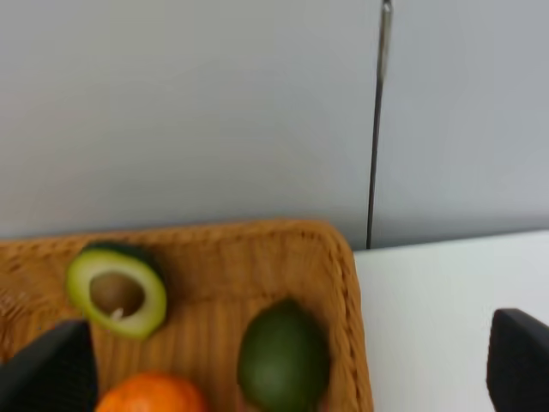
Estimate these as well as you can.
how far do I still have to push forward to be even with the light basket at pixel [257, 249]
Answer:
24.4 centimeters
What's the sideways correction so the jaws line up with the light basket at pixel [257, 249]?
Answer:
left 0.9 centimeters
